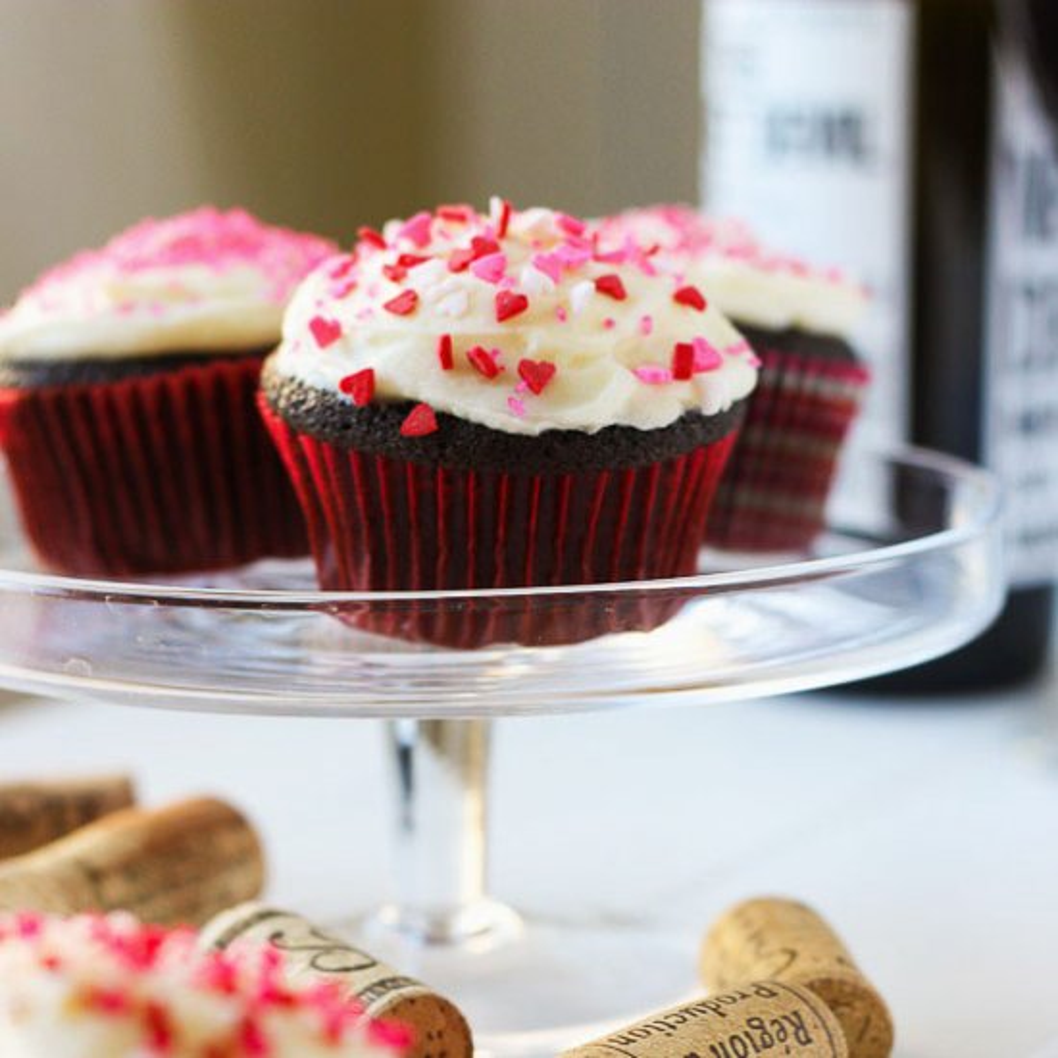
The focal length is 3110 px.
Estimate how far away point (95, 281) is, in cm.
51.8
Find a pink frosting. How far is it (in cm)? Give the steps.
Position in the image: (201, 249)
Edge pixels: (27, 291), (331, 245)
Span in the image = √((331 - 27)² + (291 - 245)²) = 307 px
True span ≈ 5.2 cm
Depth = focal length · true span / span in the image = 3110 · 5.2 / 307 = 52.7 cm
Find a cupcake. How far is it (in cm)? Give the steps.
Position in the image: (501, 422)
Edge pixels: (262, 383), (724, 456)
Span in the image = √((724 - 262)² + (456 - 383)²) = 468 px
True span ≈ 6.8 cm
Depth = focal length · true span / span in the image = 3110 · 6.8 / 468 = 45.2 cm
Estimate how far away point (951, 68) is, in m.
0.64
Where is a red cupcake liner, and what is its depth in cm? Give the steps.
Position in the image: (497, 541)
Edge pixels: (308, 529), (697, 549)
Span in the image = √((697 - 308)² + (549 - 529)²) = 390 px
True span ≈ 5.7 cm
Depth = focal length · true span / span in the image = 3110 · 5.7 / 390 = 45.5 cm
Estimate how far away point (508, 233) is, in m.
0.47
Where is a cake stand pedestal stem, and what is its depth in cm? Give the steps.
Position in the image: (443, 833)
Edge pixels: (435, 720), (449, 943)
Span in the image = √((449 - 435)² + (943 - 720)²) = 223 px
True span ≈ 3.6 cm
Depth = focal length · true span / span in the image = 3110 · 3.6 / 223 = 50.2 cm
